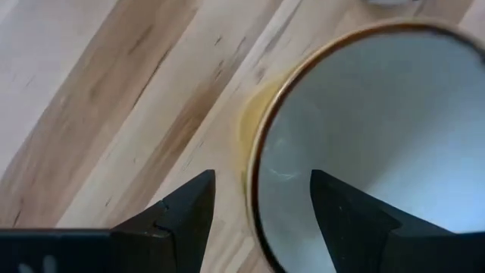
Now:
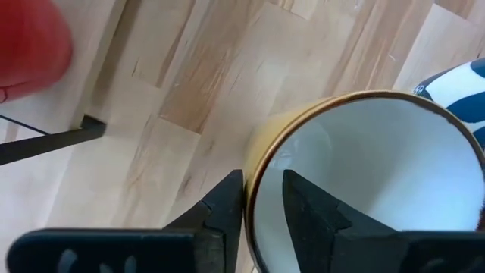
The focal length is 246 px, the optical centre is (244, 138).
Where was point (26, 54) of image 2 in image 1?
out of view
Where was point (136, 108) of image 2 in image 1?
out of view
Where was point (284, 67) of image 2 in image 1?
out of view
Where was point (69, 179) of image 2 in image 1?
out of view
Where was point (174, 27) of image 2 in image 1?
out of view
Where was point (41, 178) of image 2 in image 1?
out of view
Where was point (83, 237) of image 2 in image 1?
on the gripper
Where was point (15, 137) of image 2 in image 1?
out of view
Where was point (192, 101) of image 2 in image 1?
out of view
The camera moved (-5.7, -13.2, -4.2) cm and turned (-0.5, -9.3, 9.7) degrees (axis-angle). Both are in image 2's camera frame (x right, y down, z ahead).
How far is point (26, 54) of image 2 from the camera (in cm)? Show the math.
Match in image 1: out of view, so can't triangulate
Depth: about 10.7 cm
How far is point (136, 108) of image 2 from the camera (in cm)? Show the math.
Match in image 1: out of view, so can't triangulate
Depth: about 19.6 cm
